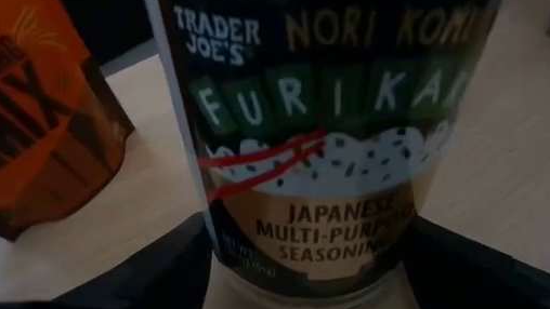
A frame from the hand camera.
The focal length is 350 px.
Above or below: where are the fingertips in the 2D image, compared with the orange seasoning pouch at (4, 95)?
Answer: below
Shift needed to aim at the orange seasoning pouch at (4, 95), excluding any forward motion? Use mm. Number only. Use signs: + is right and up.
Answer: [-101, 40]
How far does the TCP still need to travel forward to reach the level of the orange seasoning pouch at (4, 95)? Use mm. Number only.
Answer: 21
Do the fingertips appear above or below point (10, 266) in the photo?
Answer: above
